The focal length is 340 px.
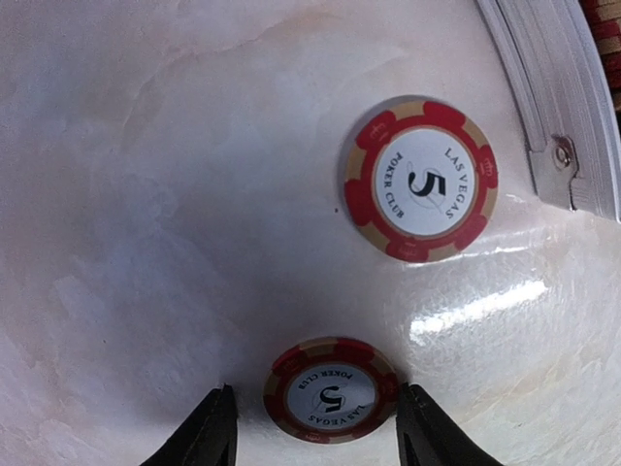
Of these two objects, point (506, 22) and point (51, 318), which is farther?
point (51, 318)

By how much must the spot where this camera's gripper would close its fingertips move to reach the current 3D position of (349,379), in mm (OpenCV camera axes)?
(9, -10, -4)

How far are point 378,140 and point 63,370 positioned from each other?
0.128m

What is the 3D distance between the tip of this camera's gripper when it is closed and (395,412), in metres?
0.025

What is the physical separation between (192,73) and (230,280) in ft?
0.176

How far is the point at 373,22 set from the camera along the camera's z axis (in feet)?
0.239

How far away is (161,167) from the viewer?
0.080 meters

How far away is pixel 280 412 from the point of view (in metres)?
0.093

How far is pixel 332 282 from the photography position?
8.7 centimetres

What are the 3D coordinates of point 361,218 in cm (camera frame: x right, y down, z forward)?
(1.2, -0.3, 8.1)

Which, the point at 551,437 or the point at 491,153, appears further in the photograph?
the point at 551,437

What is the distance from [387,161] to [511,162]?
0.036m

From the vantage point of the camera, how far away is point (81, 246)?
0.085m

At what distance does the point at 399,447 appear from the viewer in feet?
0.313

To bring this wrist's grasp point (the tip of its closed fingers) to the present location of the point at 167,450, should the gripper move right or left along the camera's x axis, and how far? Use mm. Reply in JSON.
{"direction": "left", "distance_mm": 32}

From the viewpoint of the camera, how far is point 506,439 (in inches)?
4.01

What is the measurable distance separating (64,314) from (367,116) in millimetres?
109

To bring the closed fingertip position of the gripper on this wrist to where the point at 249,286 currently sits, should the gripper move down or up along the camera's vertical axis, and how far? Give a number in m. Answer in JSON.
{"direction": "up", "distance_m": 0.037}

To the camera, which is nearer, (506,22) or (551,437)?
(506,22)

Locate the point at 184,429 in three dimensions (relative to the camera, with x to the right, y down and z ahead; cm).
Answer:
(-3.0, 4.6, 6.8)

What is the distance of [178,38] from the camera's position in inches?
2.88

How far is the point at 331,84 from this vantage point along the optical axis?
7.6 cm

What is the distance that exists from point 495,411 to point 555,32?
4.55 inches

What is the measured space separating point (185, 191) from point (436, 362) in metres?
0.085

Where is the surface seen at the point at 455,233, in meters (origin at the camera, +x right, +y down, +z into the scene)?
(0.036, 0.000, 0.081)
